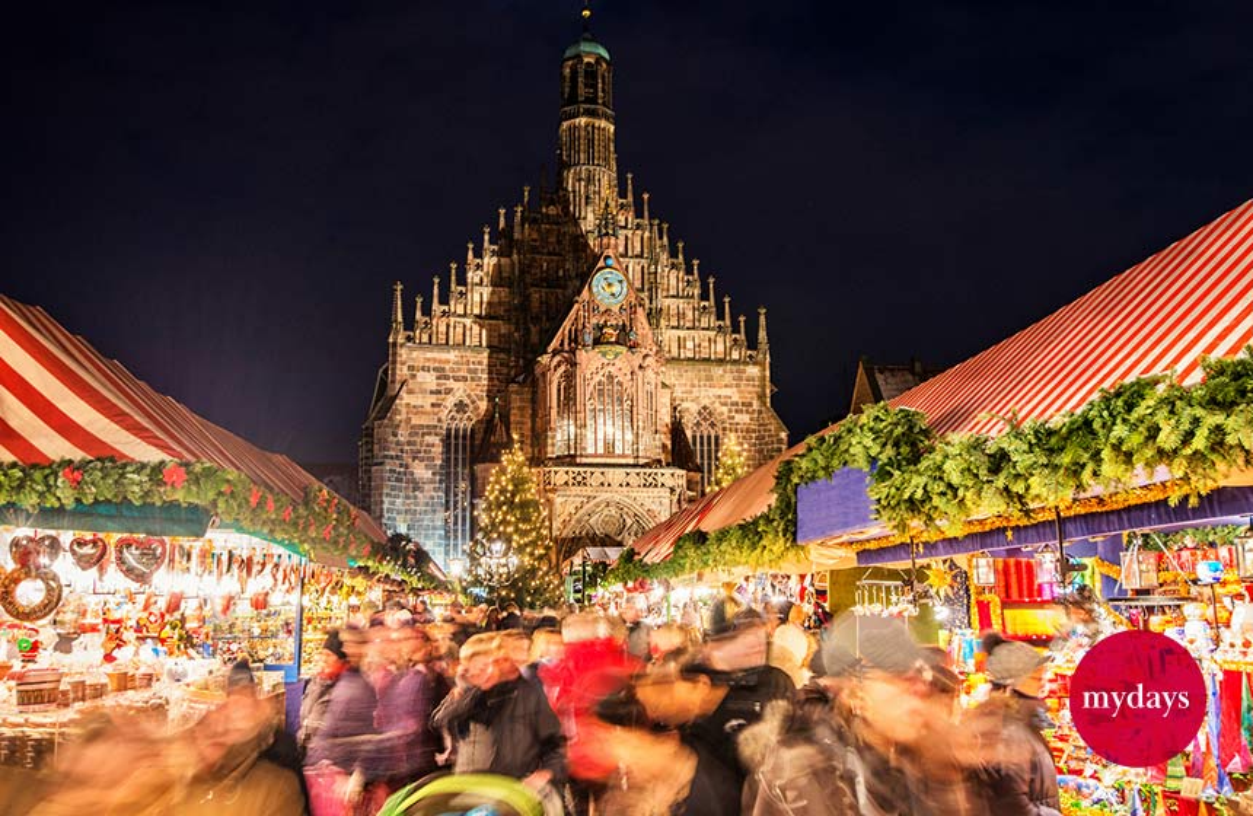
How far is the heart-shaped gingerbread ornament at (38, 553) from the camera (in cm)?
741.8
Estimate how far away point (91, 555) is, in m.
7.881
